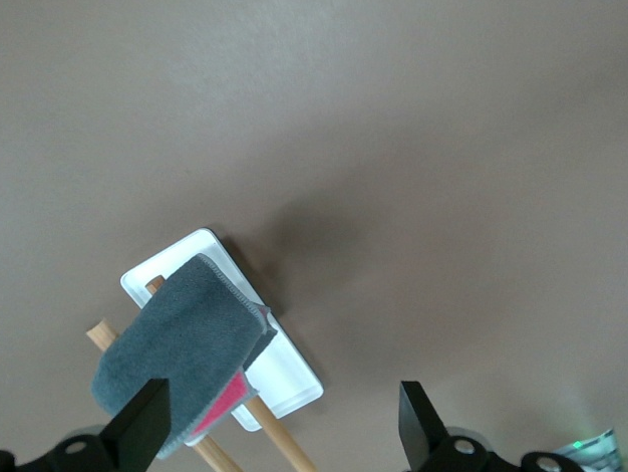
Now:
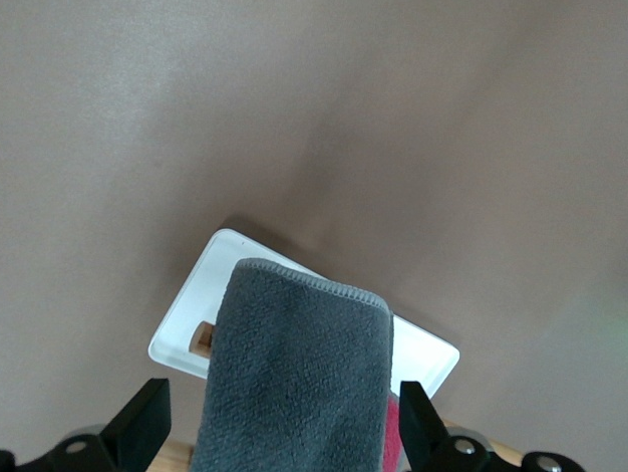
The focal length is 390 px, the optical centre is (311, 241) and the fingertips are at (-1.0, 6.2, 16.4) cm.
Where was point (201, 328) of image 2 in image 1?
[157, 278]
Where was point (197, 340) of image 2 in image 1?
[151, 283]
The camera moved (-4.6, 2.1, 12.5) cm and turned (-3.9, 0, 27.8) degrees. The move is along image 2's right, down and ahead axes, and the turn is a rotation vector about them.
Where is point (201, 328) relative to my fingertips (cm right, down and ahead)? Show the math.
Same point in image 1: (157, 278)
Lens distortion: small
Corrected for the turn = (157, 278) rotated by (3.9, 0, -27.8) degrees = (187, 319)
Disparity in x = 187 − 201 = -14 px
Pixels from centre = 187 − 311 = -124 px
Depth = (focal length × move right − pixels from centre × move ahead) / disparity = (390 × (-4.6) − (-124) × 12.5) / (-14) = (-1794 − (-1550)) / (-14) = -244 / (-14) = 17.4 cm
Right of the camera = (x − centre x) × depth / focal length = (201 − 311) × 17.4 / 390 = -4.9 cm
Down from the camera = (y − centre y) × depth / focal length = (328 − 241) × 17.4 / 390 = 3.9 cm
Offset = (right, down, depth) − fingertips = (-4.9, 3.9, 17.4) − (-1.0, 6.2, 16.4) = (-3.9, -2.3, 1.0) cm
Between the fingers? no
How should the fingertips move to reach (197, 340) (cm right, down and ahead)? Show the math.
Same point in image 1: (151, 283)
Lens distortion: small
Corrected for the turn = (151, 283) rotated by (3.9, 0, -27.8) degrees = (184, 326)
Disparity in y = 326 − 340 = -14 px
Pixels from centre = 326 − 241 = 85 px
Depth = (focal length × move down − pixels from centre × move ahead) / disparity = (390 × 2.1 − 85 × 12.5) / (-14) = (819 − 1062.5) / (-14) = -243.5 / (-14) = 17.4 cm
Right of the camera = (x − centre x) × depth / focal length = (197 − 311) × 17.4 / 390 = -5.1 cm
Down from the camera = (y − centre y) × depth / focal length = (340 − 241) × 17.4 / 390 = 4.4 cm
Offset = (right, down, depth) − fingertips = (-5.1, 4.4, 17.4) − (-1.0, 6.2, 16.4) = (-4.1, -1.8, 1.0) cm
Between the fingers? no
